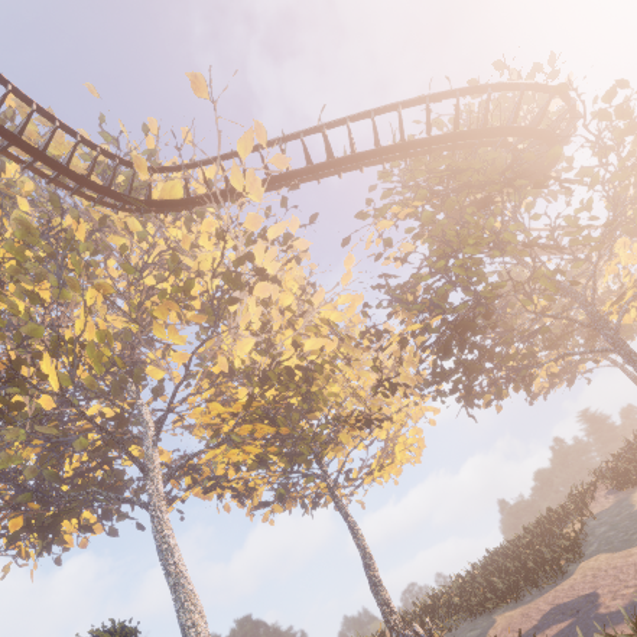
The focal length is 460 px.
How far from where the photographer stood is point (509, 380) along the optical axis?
69.5 ft

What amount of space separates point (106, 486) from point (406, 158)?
78.3 ft

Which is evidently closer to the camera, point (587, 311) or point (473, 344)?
point (473, 344)

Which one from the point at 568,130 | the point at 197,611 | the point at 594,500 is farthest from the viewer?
the point at 594,500

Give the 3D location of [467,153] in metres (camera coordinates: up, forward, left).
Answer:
(6.88, 21.91, -6.17)

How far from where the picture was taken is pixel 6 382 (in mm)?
17521

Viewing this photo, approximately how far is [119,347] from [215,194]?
12.5 metres

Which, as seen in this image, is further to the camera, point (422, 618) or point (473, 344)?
point (422, 618)

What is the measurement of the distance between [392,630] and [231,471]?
1108 centimetres

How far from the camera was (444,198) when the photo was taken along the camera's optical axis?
23625 mm

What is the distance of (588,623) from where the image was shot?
13.2 metres

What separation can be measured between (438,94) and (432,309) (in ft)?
29.3

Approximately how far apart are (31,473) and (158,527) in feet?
20.1

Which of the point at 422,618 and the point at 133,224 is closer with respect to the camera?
the point at 133,224

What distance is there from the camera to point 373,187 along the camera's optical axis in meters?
29.3

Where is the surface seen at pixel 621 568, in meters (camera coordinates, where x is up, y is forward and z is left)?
(-8.70, 16.41, -10.29)

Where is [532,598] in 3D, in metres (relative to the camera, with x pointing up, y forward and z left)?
(-11.21, 18.33, -8.37)

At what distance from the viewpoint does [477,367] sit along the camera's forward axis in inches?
816

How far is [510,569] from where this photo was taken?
75.5ft

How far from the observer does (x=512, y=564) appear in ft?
74.5

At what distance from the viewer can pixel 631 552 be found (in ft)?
57.2

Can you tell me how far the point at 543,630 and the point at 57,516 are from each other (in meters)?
21.9

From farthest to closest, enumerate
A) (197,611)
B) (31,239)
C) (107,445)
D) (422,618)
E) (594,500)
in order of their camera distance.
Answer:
(594,500) > (107,445) > (422,618) > (31,239) > (197,611)
